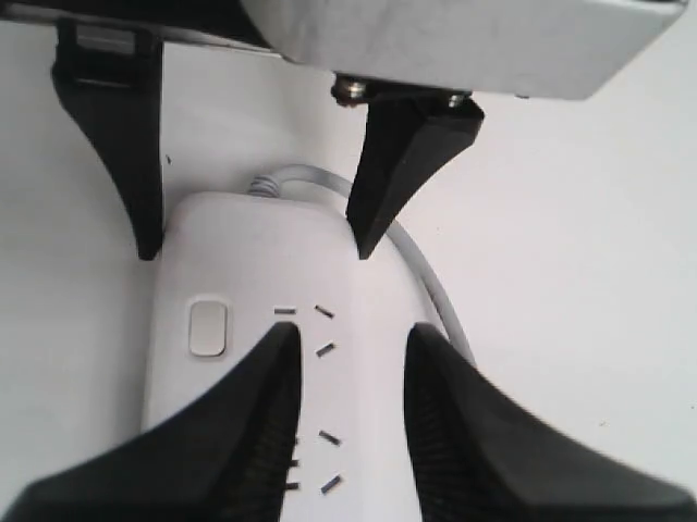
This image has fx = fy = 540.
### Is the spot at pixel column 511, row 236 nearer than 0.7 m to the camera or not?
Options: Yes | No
Yes

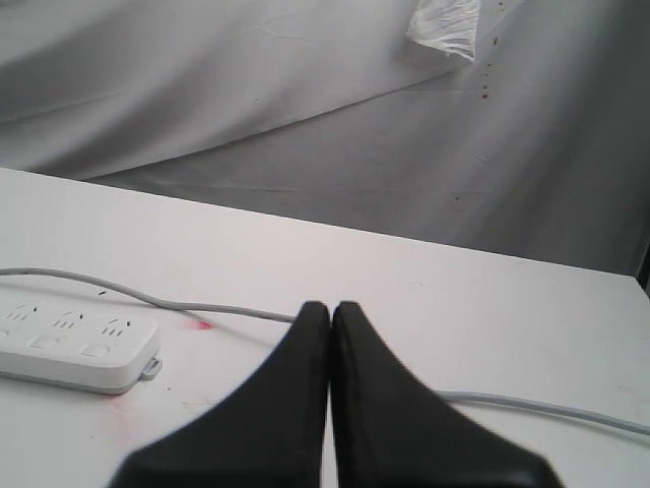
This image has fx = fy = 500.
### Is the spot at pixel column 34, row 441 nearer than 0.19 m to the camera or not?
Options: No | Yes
No

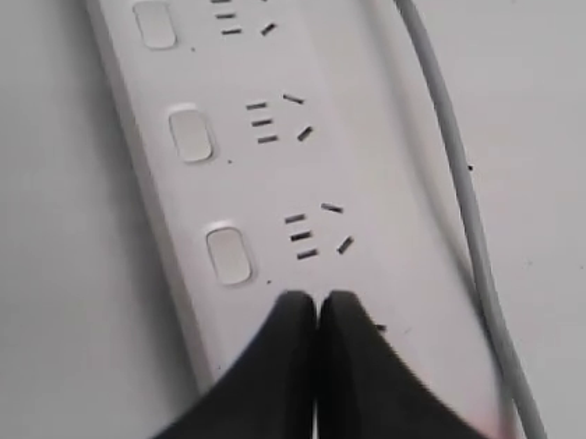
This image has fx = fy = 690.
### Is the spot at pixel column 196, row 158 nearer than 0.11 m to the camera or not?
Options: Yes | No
No

